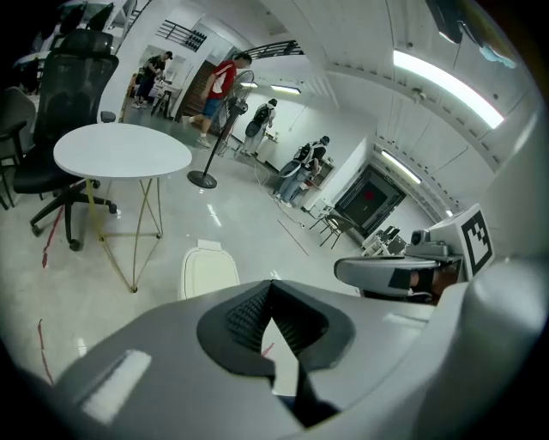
The camera sees the surface at (x=363, y=142) at a depth of 7.8 feet.
Looking at the surface at (x=305, y=186) and the surface at (x=329, y=232), what sits nearer the lens is the surface at (x=305, y=186).
Looking through the camera, the surface at (x=333, y=241) is about 9.4 feet away.
Between the surface at (x=280, y=99) and the surface at (x=305, y=195), the nearer to the camera turns out to be the surface at (x=305, y=195).
The range from the camera to the surface at (x=195, y=230) is 3.2 feet.
